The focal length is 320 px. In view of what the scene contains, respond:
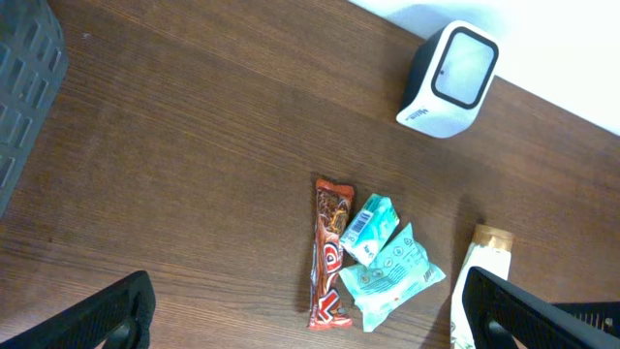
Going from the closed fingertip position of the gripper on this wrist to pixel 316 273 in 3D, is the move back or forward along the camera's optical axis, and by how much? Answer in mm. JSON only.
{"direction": "forward", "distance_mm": 274}

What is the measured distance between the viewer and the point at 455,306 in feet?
1.449

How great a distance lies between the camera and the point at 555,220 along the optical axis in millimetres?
517

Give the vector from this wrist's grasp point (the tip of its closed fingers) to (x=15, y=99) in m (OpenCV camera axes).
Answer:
(-0.229, -0.093, 0.147)

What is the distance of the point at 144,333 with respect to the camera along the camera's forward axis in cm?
9.1

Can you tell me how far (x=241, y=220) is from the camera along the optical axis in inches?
14.49

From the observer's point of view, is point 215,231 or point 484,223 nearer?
point 215,231

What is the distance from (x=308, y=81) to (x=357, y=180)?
0.474 ft

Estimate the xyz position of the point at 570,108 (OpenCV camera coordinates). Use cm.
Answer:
(45.1, -11.8, 54.2)

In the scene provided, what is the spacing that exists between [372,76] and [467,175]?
207 mm

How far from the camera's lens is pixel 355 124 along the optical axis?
42.4cm

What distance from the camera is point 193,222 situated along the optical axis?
0.352 m

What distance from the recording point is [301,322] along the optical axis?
1.235ft

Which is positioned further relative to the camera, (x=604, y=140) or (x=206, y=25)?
(x=604, y=140)

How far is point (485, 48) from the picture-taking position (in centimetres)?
38.8

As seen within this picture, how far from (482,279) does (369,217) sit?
0.970 ft

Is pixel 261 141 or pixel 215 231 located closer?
pixel 215 231

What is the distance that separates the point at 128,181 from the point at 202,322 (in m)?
0.173

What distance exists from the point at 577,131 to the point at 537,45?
0.232m

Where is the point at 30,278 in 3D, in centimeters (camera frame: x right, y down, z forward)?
(-27.3, 10.0, 30.3)

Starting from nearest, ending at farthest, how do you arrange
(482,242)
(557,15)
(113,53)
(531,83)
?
(113,53) → (557,15) → (482,242) → (531,83)

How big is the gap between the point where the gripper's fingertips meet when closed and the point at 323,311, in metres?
0.285

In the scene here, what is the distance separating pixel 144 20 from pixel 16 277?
0.973ft

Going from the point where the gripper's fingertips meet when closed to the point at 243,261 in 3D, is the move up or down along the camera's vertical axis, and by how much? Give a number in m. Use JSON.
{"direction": "down", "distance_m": 0.065}

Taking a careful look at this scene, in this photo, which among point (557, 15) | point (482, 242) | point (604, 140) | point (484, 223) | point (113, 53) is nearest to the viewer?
point (113, 53)

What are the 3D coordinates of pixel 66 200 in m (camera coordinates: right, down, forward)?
(-0.250, 0.025, 0.318)

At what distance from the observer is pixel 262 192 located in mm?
378
